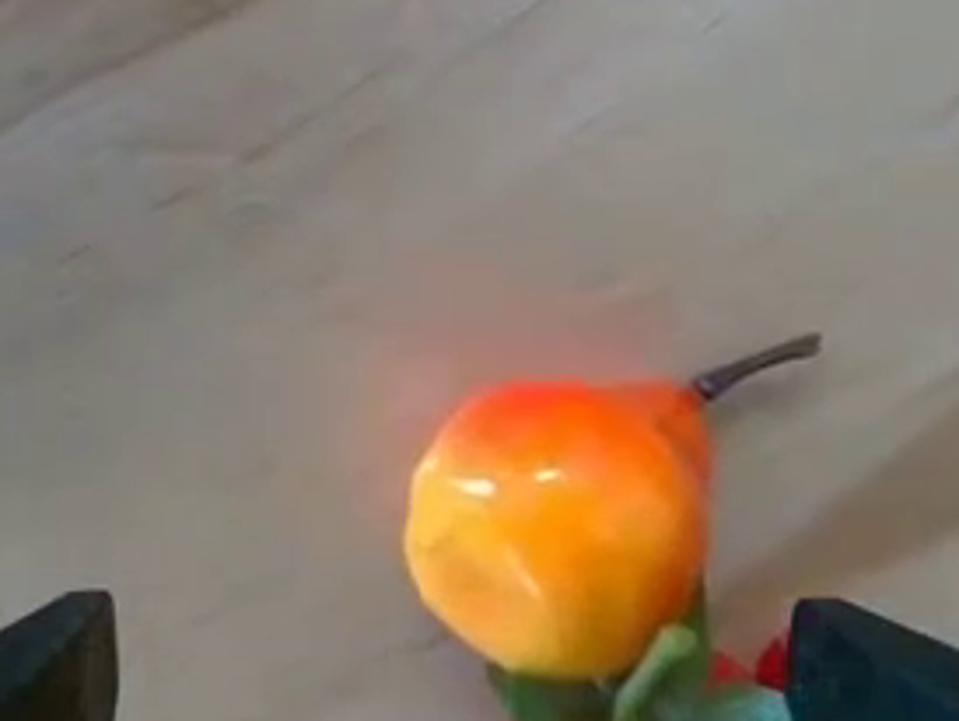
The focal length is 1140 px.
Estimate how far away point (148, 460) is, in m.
0.125
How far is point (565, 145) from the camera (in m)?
0.120
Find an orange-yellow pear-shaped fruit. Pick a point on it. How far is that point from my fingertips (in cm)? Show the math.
Where the fingertips would meet: at (448, 652), depth ≈ 11.0 cm
Orange-yellow pear-shaped fruit: at (558, 512), depth ≈ 10.8 cm
Ahead = object depth − fingertip depth = 10.8 − 11.0 = -0.2 cm
Right of the fingertips ≈ 1.0 cm
Down from the fingertips ≈ -1.3 cm
Distance = √(ahead² + right² + down²) = √((-0.2)² + 1.0² + (-1.3)²) = 1.7 cm
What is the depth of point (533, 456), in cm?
11.0
